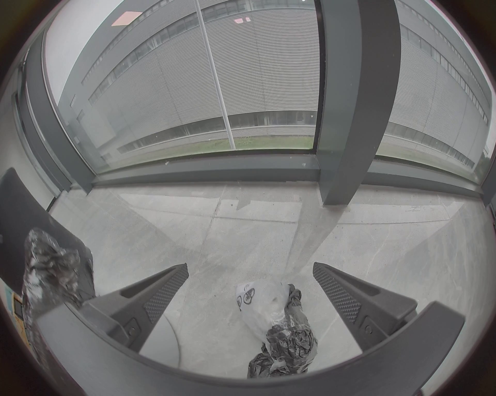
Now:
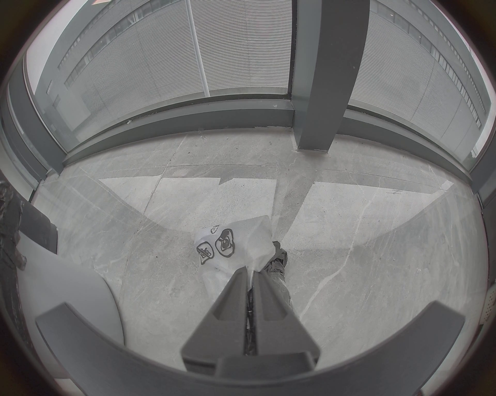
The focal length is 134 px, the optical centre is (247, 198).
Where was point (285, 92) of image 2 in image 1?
[311, 146]
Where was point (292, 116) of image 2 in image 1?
[318, 173]
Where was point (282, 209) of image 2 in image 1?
[312, 260]
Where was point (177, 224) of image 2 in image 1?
[231, 270]
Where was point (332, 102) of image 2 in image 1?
[354, 173]
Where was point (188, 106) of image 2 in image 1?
[225, 156]
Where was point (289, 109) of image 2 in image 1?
[316, 168]
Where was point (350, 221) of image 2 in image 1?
[361, 267]
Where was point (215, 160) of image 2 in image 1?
[257, 215]
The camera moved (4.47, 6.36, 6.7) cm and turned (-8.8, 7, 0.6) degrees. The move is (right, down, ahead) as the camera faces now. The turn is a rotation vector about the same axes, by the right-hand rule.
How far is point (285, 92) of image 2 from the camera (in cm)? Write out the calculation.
In image 1: (311, 146)
Lens distortion: too large to triangulate
Depth: about 27.7 cm
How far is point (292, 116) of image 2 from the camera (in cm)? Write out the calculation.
In image 1: (318, 173)
Lens distortion: too large to triangulate
Depth: about 25.8 cm
